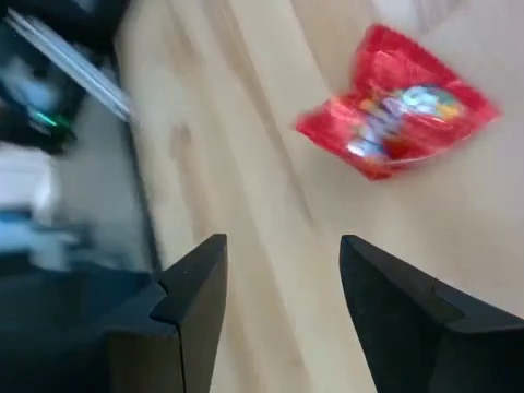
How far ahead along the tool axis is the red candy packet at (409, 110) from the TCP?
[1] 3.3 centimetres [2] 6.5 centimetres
2
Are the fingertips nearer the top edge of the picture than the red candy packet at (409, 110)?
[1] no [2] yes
1
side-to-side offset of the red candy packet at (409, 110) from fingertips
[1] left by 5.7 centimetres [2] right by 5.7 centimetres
2
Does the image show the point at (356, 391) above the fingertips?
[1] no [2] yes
1
